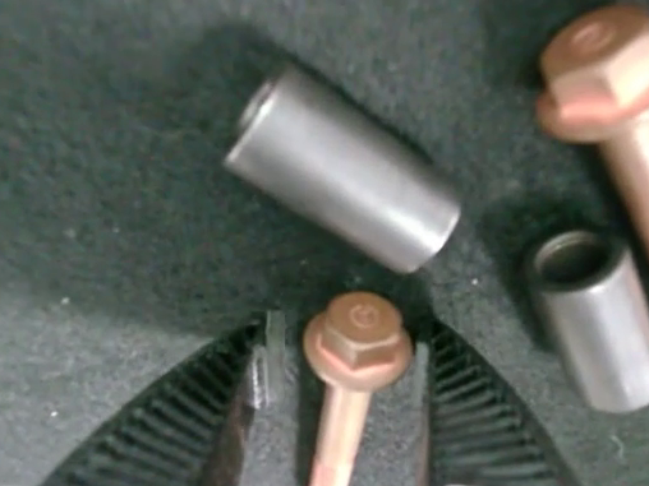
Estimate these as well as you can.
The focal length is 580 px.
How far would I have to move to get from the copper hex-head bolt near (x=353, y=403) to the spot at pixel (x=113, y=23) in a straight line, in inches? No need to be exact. 3
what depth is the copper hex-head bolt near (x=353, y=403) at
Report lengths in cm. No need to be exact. 12
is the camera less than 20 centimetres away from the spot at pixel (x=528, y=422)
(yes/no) yes
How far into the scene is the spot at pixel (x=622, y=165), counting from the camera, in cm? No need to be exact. 9
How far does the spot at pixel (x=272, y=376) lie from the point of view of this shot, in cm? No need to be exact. 12
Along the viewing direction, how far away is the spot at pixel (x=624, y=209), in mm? 100
